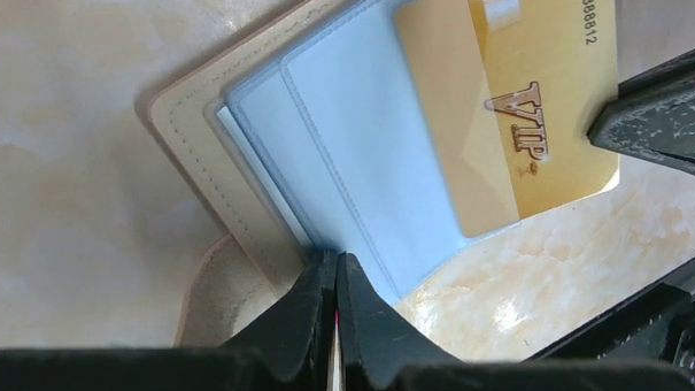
Is the gold card at (508, 35) inside 6 centimeters of the manipulator's finger tips?
no
